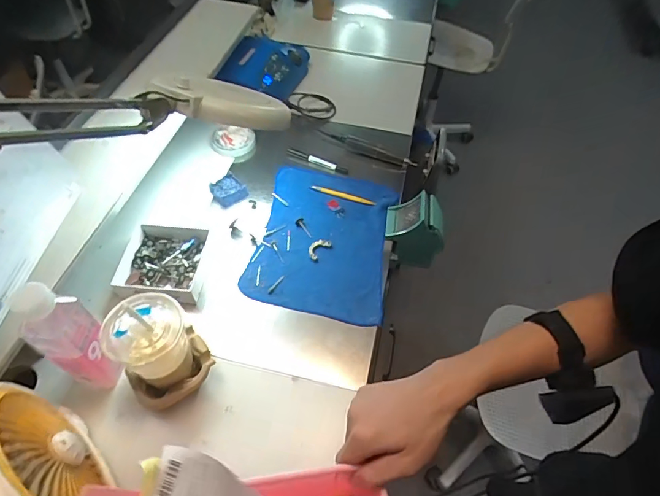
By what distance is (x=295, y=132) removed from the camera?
0.94 m

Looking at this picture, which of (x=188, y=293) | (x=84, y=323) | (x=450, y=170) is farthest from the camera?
(x=450, y=170)

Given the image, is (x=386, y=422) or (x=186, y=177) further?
(x=186, y=177)

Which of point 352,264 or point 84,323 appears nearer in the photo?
point 84,323

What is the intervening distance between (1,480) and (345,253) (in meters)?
0.56

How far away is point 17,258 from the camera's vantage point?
1.834 ft

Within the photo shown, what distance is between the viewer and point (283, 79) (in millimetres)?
1056

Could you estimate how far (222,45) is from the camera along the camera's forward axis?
1.32m

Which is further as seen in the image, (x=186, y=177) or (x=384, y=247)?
(x=186, y=177)

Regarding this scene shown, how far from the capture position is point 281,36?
1.36 meters

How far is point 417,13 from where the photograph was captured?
162.4 cm

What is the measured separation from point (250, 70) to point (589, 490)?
1.02 m

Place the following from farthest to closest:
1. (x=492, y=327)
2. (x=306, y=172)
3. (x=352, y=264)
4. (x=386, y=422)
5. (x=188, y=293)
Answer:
(x=492, y=327) > (x=306, y=172) > (x=352, y=264) > (x=188, y=293) > (x=386, y=422)

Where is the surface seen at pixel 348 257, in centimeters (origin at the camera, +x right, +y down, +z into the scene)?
(3.5, 1.8, 79.2)

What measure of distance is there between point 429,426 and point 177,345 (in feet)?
1.14

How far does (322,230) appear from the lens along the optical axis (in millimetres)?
822

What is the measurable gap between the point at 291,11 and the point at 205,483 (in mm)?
1386

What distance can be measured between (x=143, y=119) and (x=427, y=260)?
0.56 metres

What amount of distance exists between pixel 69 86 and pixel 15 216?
6.824 feet

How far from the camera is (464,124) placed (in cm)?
213.5

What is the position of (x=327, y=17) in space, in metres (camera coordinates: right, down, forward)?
(-0.009, -0.748, 1.382)

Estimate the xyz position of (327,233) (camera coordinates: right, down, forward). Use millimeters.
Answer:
(-4, -28, 821)

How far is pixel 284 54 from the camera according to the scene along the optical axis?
42.97 inches
